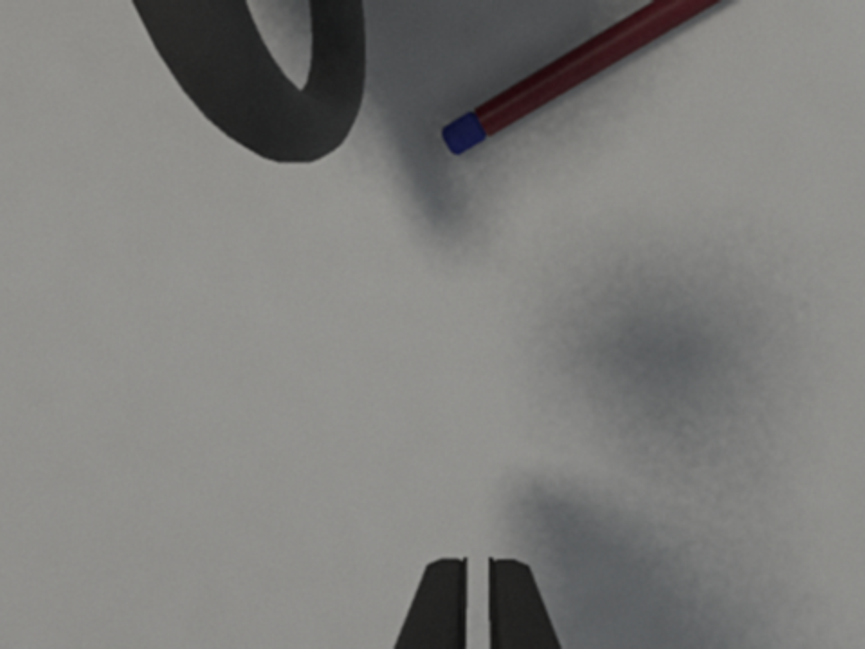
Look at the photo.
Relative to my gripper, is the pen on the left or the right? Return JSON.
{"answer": "right"}

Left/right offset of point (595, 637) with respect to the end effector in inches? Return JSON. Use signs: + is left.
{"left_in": -1.5}

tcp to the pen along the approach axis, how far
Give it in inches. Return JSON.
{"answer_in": 2.4}

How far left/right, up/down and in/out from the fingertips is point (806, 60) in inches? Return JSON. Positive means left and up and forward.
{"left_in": -2.8, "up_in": 3.2, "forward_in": 2.7}

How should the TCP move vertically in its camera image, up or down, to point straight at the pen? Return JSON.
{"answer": "up"}

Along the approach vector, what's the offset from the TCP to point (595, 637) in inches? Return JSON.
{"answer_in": 2.5}

